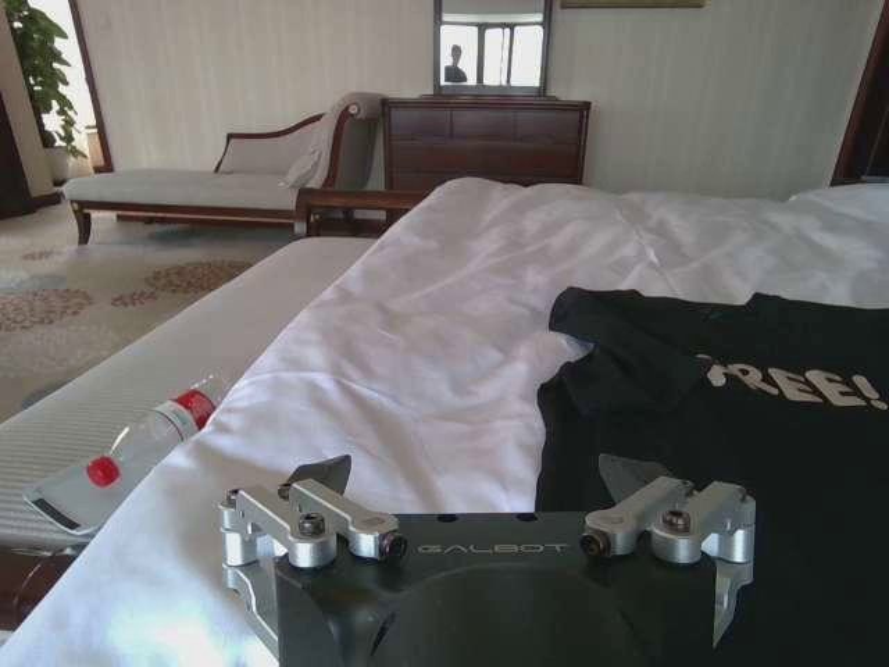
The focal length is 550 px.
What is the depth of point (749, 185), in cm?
343.8
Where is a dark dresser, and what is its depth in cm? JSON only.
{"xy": [514, 139], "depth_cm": 305.9}
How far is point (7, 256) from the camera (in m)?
3.070
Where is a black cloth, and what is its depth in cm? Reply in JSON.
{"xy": [760, 395], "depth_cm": 50.1}
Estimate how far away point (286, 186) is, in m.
3.123
